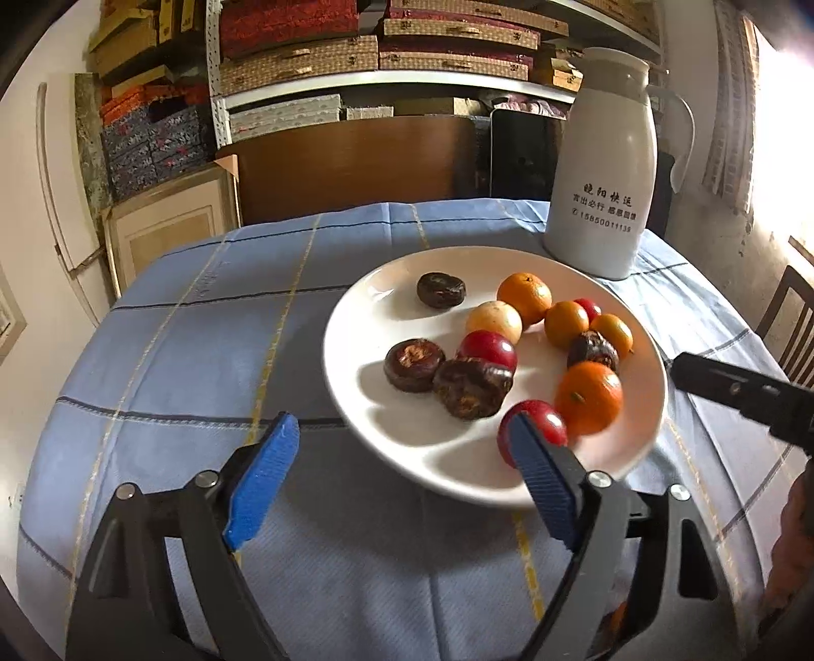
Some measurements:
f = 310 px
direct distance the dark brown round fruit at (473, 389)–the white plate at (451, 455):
1.6 in
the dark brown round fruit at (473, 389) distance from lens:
6.5 in
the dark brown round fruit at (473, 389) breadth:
1.6 in
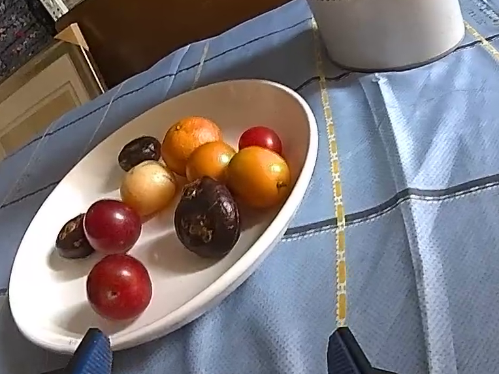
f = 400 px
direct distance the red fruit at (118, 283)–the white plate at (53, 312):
3.4 in
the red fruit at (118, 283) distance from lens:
8.5 in
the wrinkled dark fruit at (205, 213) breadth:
1.6 in
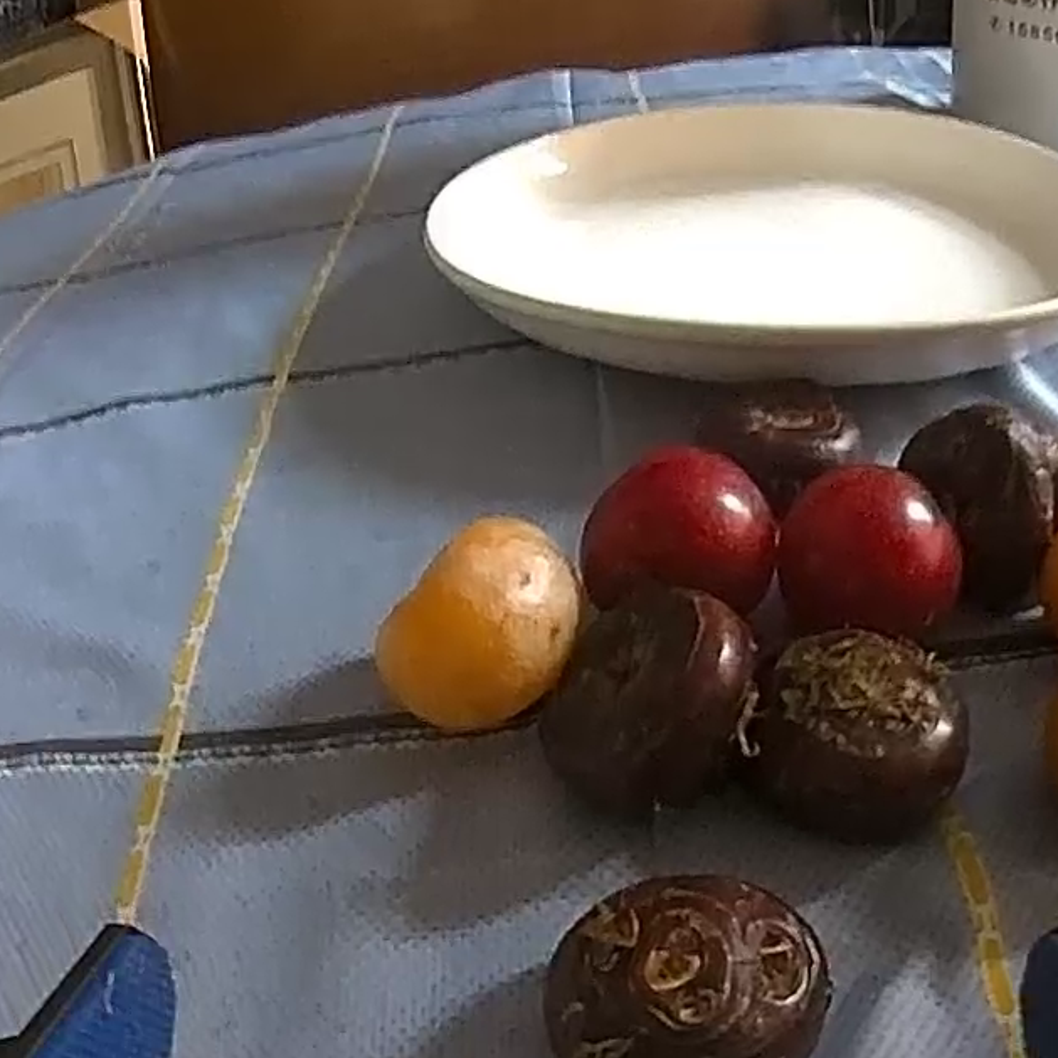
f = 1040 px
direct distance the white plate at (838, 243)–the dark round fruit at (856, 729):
10.3 in
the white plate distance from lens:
14.4 in
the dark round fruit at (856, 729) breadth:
1.5 in
